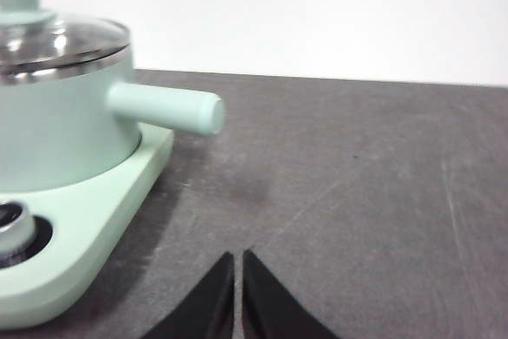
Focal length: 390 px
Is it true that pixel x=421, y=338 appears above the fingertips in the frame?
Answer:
no
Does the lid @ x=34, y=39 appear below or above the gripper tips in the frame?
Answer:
above
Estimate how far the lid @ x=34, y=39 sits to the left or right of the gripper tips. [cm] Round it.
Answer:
left: 14 cm
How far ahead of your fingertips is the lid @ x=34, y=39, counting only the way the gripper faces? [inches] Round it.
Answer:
about 7 in
